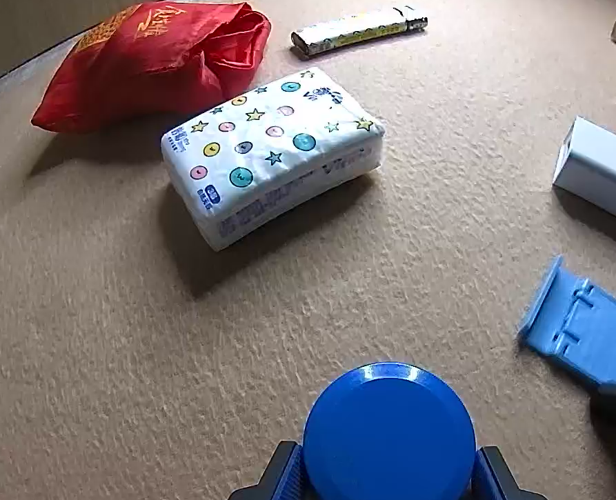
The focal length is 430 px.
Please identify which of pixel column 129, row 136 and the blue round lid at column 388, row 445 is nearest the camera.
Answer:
blue round lid at column 388, row 445
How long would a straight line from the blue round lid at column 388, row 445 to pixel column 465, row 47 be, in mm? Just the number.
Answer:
224
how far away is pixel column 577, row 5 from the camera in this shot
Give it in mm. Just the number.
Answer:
276
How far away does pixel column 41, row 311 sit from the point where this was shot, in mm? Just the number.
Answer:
152
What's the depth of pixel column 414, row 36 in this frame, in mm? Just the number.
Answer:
229
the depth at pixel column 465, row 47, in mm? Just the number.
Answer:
222
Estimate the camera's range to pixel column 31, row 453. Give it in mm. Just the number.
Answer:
122
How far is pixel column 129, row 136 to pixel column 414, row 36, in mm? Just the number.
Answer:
168
